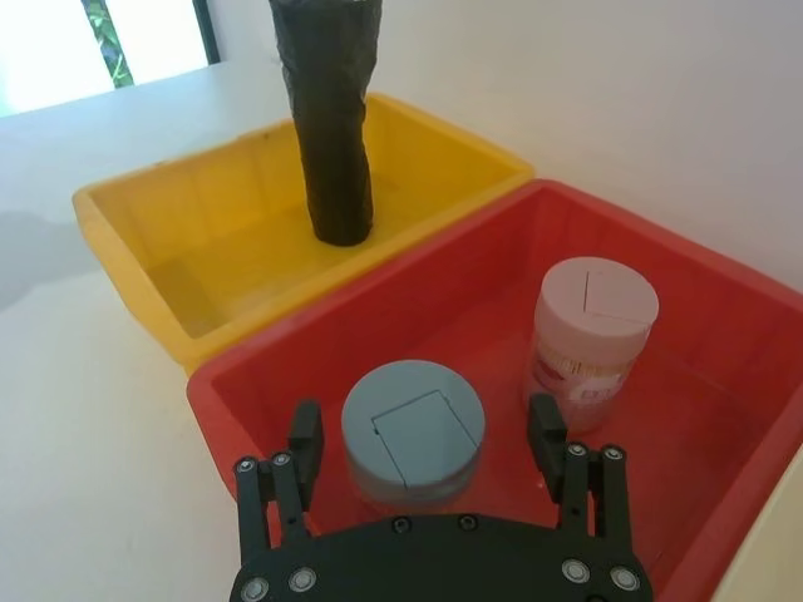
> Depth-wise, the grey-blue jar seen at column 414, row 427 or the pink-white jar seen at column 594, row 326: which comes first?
the grey-blue jar
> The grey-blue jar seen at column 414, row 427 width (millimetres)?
approximately 48 mm
